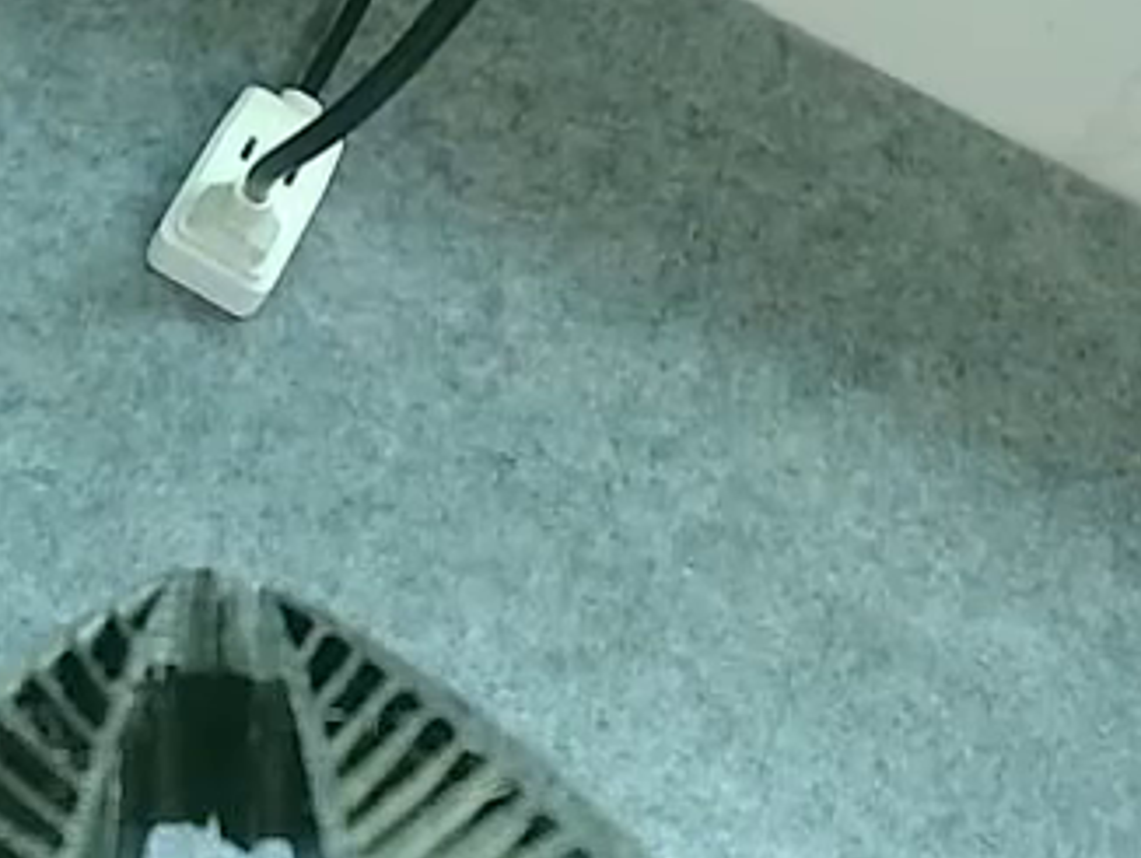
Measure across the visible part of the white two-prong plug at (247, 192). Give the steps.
Real span: about 3.1 cm
Edge pixels: (194, 162), (307, 226)
Span in the image = sqrt((307 - 194)^2 + (226 - 162)^2) = 130 px
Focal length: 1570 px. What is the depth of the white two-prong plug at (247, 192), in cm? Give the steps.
Depth = focal length * real span / span in the image = 1570 * 3.1 / 130 = 37.4 cm
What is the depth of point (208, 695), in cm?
11.9
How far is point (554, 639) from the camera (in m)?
0.38
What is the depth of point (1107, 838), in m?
0.40
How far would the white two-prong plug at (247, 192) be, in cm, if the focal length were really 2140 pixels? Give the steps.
Depth = focal length * real span / span in the image = 2140 * 3.1 / 130 = 51.0 cm
